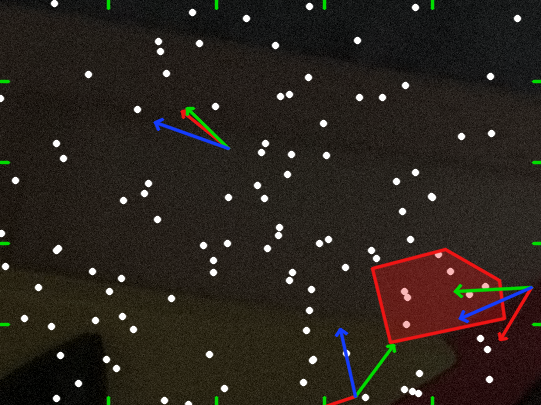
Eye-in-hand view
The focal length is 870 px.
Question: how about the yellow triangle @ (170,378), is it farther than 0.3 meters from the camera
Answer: no

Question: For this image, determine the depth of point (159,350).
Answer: 0.123 meters from the camera.

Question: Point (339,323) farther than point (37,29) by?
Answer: 0.026 meters more distance.

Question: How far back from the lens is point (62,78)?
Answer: Around 0.111 meters.

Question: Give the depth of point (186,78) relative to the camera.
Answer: Looks like 0.114 meters.

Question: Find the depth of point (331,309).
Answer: Close to 0.142 meters.

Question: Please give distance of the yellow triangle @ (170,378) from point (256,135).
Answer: ~0.038 meters

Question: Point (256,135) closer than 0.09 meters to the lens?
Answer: no

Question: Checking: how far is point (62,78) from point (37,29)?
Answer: About 0.007 meters.

